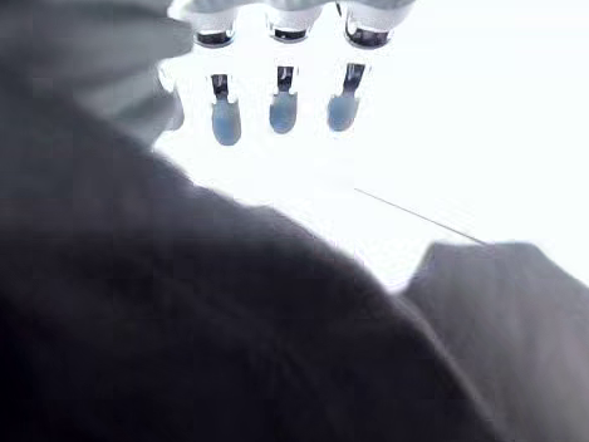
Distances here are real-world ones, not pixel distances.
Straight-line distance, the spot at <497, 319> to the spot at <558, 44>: 0.541 m.
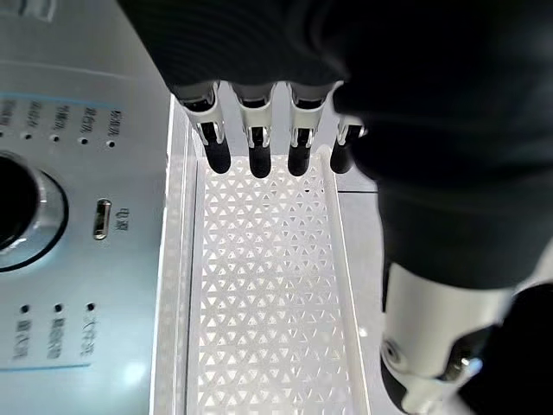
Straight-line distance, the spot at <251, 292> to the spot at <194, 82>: 0.171 m.
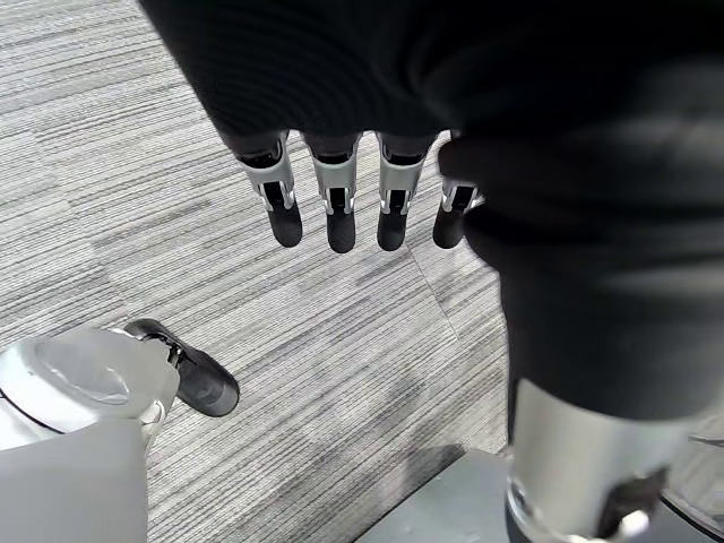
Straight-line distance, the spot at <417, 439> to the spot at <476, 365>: 0.176 m.
